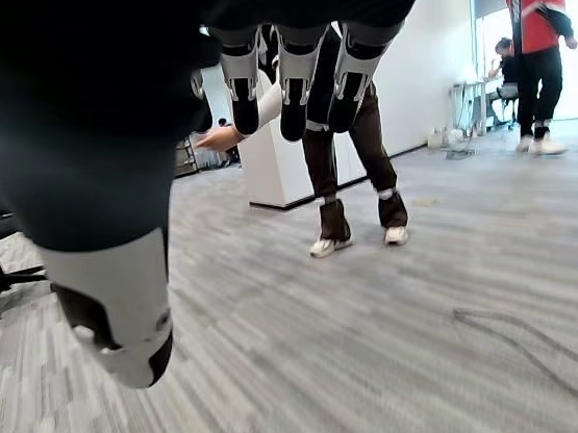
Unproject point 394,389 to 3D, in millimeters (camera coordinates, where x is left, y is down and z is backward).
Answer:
(-238, 394, -753)

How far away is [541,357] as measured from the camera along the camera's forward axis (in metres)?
0.777

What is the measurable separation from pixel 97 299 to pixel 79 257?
1.6 cm

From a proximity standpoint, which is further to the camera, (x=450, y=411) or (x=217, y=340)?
(x=217, y=340)

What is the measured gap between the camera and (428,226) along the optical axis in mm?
1542

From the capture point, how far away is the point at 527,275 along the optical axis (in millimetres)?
1062

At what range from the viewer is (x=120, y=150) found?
0.199 feet

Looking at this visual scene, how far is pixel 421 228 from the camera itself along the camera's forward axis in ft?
5.009

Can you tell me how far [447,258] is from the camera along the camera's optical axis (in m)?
1.226

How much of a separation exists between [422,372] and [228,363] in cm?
49.7

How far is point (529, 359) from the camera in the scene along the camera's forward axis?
0.776 m

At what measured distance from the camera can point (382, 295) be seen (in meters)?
1.079

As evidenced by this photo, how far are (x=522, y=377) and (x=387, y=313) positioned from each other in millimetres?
341

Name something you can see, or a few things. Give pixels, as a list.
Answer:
- person [373, 148]

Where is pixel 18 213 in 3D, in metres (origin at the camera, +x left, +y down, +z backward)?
(0.066, -0.001, -0.077)

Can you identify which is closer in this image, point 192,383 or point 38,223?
point 38,223

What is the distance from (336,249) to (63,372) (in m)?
1.079

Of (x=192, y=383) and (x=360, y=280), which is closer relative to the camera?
(x=192, y=383)
